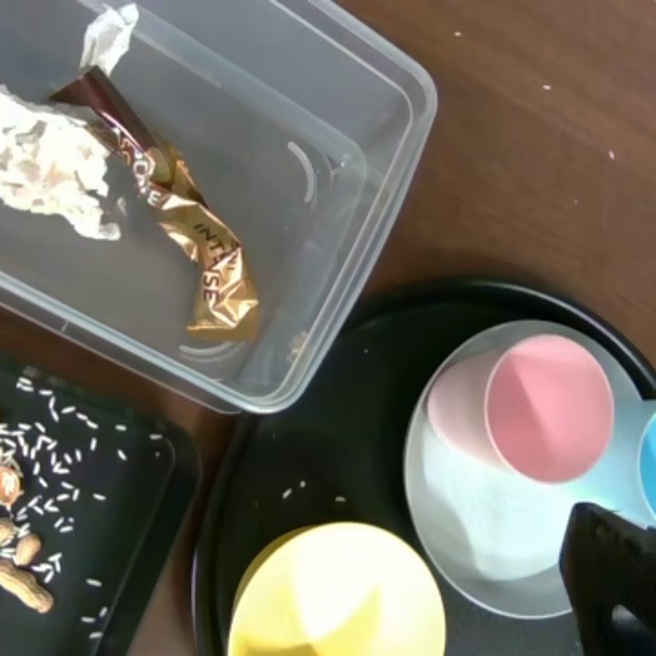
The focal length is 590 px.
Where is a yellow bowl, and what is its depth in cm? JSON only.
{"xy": [338, 591], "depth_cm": 35.0}
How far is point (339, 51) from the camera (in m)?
0.30
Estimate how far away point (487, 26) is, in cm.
43.1
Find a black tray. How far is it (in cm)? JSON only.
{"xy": [115, 549], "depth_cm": 32.5}
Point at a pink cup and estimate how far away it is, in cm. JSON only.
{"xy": [520, 401], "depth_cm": 32.3}
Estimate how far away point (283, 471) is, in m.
0.35
